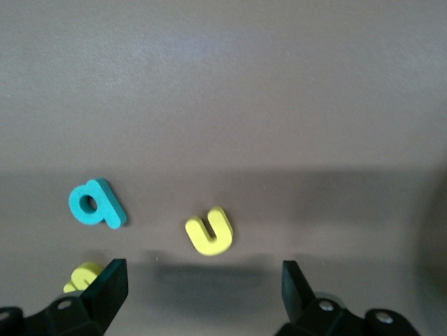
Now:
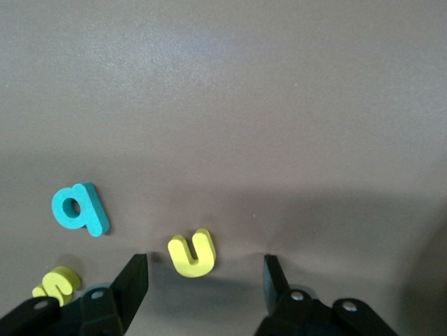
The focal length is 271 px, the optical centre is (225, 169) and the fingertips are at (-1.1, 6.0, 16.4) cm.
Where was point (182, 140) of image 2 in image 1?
[185, 124]
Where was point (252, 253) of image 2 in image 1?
[267, 225]
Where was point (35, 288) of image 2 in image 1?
[66, 285]
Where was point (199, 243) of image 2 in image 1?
[215, 221]
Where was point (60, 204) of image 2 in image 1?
[77, 202]
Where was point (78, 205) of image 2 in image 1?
[94, 201]
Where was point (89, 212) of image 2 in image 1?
[106, 206]
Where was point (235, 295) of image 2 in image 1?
[256, 274]
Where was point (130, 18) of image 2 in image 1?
[118, 11]
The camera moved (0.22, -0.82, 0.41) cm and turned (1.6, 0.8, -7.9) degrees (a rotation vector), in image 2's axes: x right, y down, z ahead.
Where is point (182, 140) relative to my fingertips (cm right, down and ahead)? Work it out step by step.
Match in image 1: (185, 124)
Lens distortion: small
Without the rotation = (185, 124) rotated by (-1.6, -0.8, 7.9) degrees = (187, 126)
Parallax in y = 126 - 140 = -14 px
Pixels from centre = 126 - 169 = -43 px
Depth = (focal length * move down - pixels from centre * move ahead) / parallax = (271 * (-0.82) - (-43) * 0.41) / (-14) = (-222.22 - (-17.63)) / (-14) = -204.59 / (-14) = 14.6 cm
Right of the camera = (x - centre x) * depth / focal length = (182 - 225) * 14.6 / 271 = -2.3 cm
Down from the camera = (y - centre y) * depth / focal length = (140 - 169) * 14.6 / 271 = -1.6 cm
From the fingertips = (right, down, depth) - fingertips = (-2.3, -1.6, 14.6) - (-1.1, 6.0, 16.4) = (-1.2, -7.6, -1.8) cm
Is that point where the fingertips would close? no
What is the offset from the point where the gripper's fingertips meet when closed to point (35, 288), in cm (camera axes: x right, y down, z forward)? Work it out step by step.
Match in image 1: (66, 285)
Lens distortion: small
Without the rotation = (66, 285) rotated by (-1.6, -0.8, 7.9) degrees = (44, 271)
Parallax in y = 271 - 288 = -17 px
Pixels from centre = 271 - 169 = 102 px
Depth = (focal length * move down - pixels from centre * move ahead) / parallax = (271 * (-0.82) - 102 * 0.41) / (-17) = (-222.22 - 41.82) / (-17) = -264.04 / (-17) = 15.5 cm
Right of the camera: about -11.0 cm
Down from the camera: about 6.9 cm
From the fingertips = (right, down, depth) - fingertips = (-11.0, 6.9, 15.5) - (-1.1, 6.0, 16.4) = (-9.9, 0.9, -0.9) cm
Is that point where the fingertips would close? no
